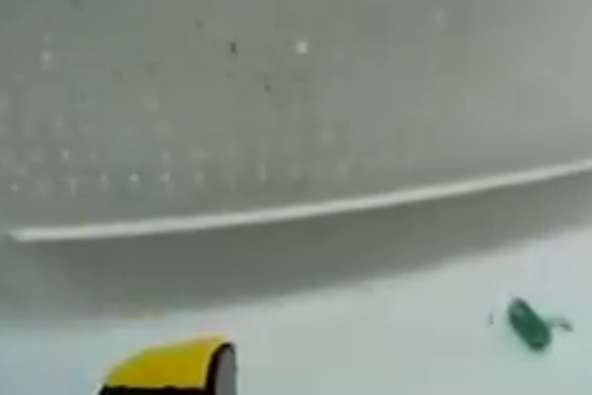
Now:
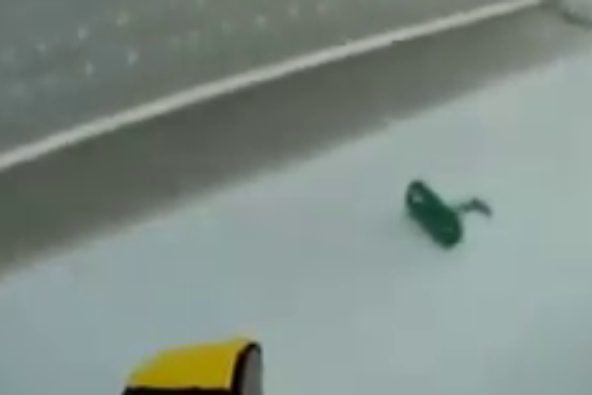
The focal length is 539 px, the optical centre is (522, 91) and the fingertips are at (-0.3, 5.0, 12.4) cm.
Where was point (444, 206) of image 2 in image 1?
[539, 320]
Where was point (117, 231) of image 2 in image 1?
[253, 306]
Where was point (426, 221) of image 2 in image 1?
[522, 331]
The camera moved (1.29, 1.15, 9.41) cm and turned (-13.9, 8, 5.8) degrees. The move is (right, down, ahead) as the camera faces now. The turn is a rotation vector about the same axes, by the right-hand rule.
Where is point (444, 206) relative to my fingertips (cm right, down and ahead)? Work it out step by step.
In image 1: (539, 320)
Lens distortion: too large to triangulate
Depth ~ 29.5 cm
Right of the camera ~ -4.4 cm
Down from the camera ~ 6.4 cm
Offset = (right, down, depth) - fingertips = (-4.4, 6.4, 29.5) - (-0.3, 5.0, 12.4) = (-4.1, 1.4, 17.1) cm
Between the fingers? no
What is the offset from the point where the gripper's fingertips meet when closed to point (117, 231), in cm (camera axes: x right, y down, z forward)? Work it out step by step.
In image 1: (253, 306)
Lens distortion: too large to triangulate
Depth ~ 23.3 cm
Right of the camera ~ -22.8 cm
Down from the camera ~ 7.9 cm
Offset = (right, down, depth) - fingertips = (-22.8, 7.9, 23.3) - (-0.3, 5.0, 12.4) = (-22.5, 2.9, 10.9) cm
Between the fingers? no
